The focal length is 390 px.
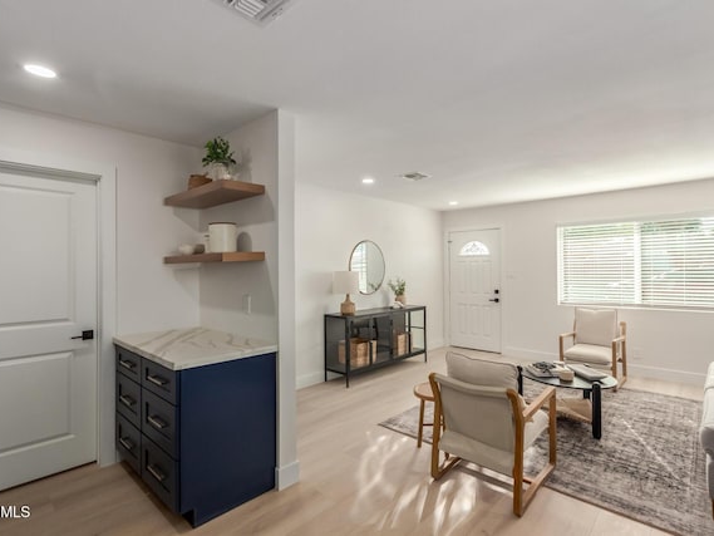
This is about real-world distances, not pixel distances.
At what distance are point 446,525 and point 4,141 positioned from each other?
11.0 ft

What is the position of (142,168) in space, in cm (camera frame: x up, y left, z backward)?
(73, 159, -282)

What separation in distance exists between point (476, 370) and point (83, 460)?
268 centimetres

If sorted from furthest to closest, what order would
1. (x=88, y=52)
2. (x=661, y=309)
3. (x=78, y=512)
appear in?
1. (x=661, y=309)
2. (x=78, y=512)
3. (x=88, y=52)

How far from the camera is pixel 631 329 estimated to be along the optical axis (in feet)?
16.3

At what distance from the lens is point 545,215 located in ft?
18.5

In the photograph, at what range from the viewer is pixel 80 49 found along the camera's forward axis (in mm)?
1737

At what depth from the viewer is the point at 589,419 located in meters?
3.24

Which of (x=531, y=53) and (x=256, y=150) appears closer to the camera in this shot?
(x=531, y=53)

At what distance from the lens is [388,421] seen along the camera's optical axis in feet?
11.4

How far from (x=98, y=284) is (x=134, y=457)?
118 cm

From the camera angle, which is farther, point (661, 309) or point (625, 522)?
point (661, 309)

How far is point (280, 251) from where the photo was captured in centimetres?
243

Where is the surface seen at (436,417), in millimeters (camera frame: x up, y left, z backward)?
(-931, -488, -2449)

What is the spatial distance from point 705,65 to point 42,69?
3.34 meters

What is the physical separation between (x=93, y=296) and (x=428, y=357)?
4541 mm

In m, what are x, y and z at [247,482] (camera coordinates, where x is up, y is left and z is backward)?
(-1.25, 0.64, -2.25)

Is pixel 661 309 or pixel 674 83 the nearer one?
pixel 674 83

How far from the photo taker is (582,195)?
5299 mm

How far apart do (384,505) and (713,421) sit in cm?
192

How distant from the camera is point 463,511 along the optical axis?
86.7 inches

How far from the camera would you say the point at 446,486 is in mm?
2449

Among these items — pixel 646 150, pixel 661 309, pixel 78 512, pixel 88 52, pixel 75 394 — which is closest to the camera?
pixel 88 52
